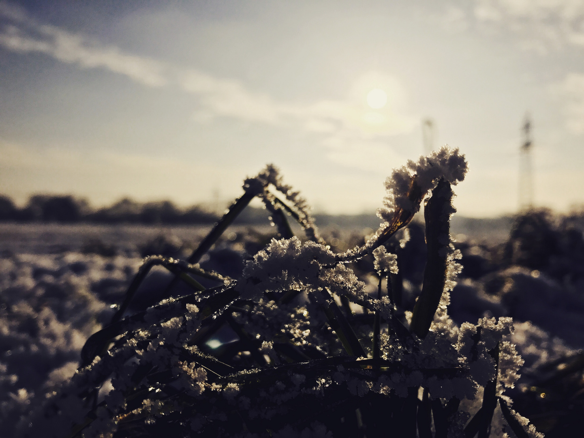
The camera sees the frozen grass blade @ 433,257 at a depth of 139 mm.
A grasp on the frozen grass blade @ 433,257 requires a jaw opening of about 7 mm.
